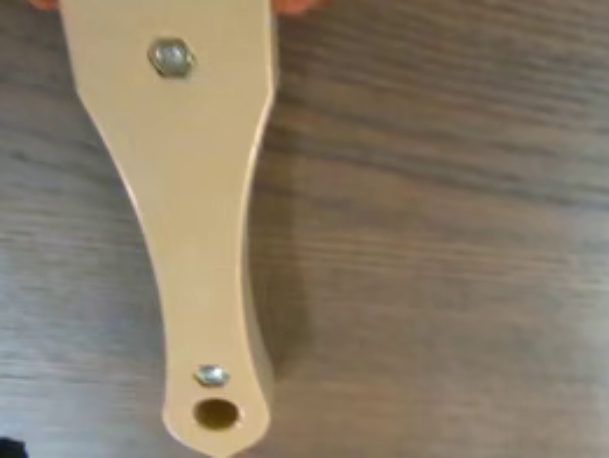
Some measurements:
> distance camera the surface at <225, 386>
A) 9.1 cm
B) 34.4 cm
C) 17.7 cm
C) 17.7 cm
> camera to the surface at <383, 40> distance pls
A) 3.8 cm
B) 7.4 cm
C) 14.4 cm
C) 14.4 cm
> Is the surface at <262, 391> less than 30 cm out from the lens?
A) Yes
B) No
A) Yes
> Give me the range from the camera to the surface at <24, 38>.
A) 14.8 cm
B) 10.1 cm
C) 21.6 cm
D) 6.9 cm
A) 14.8 cm
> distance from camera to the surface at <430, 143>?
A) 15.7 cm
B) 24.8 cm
A) 15.7 cm
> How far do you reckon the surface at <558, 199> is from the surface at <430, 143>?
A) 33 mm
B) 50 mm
A) 33 mm
